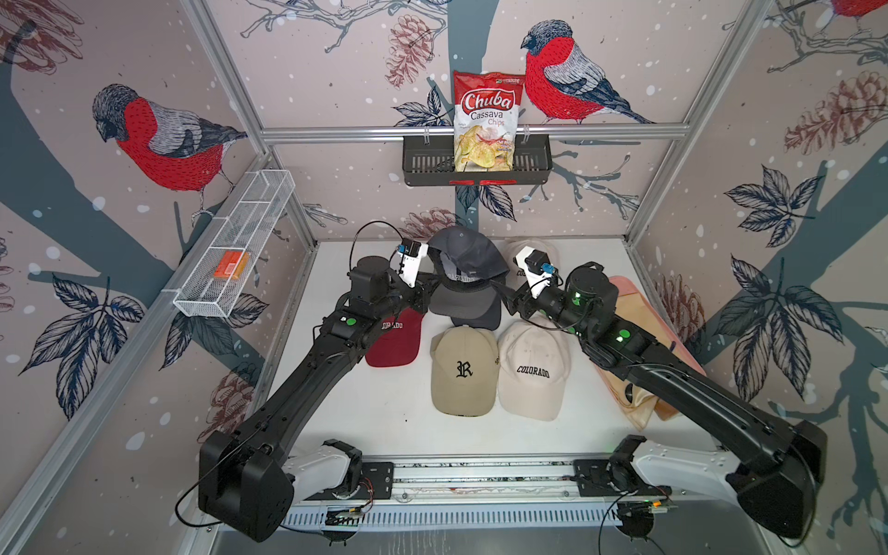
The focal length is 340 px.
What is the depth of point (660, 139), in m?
1.013
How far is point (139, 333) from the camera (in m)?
0.582
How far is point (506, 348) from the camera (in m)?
0.915
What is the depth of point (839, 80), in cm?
59.0
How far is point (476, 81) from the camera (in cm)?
85.6
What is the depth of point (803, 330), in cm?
66.3
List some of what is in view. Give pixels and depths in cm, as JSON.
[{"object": "khaki baseball cap", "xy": [465, 359], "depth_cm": 86.5}, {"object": "Chuba cassava chips bag", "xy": [486, 105], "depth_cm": 86.6}, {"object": "orange box in basket", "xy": [231, 265], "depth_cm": 72.8}]
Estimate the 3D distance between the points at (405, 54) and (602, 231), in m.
0.892
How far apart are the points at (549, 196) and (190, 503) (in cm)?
125.3
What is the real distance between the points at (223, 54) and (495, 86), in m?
0.647
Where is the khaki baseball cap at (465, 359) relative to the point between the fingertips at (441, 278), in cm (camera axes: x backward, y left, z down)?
-10.7, -5.7, 21.2
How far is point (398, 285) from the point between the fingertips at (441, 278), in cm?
12.2
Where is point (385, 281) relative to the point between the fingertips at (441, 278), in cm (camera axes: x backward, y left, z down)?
16.6, 9.1, 0.0
